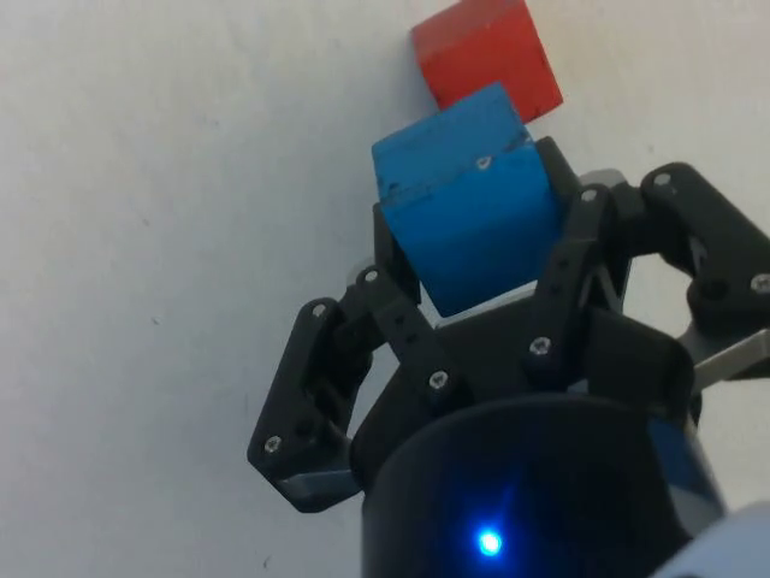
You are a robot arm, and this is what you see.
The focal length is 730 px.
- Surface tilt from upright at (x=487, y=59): 88 deg
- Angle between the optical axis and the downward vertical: 34 deg
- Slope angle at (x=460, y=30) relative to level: 89 deg
